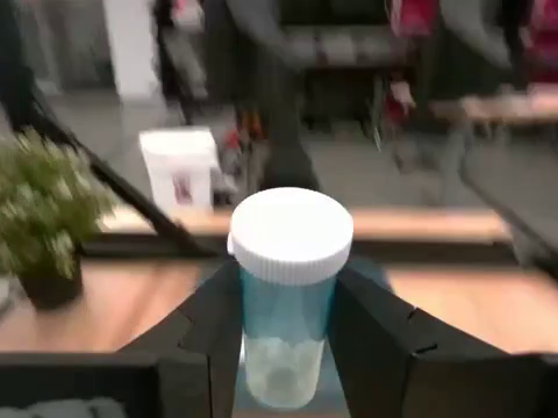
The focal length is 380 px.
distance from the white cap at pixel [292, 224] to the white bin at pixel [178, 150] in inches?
approximately 85.8 inches
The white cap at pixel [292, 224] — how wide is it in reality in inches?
approximately 0.9 inches
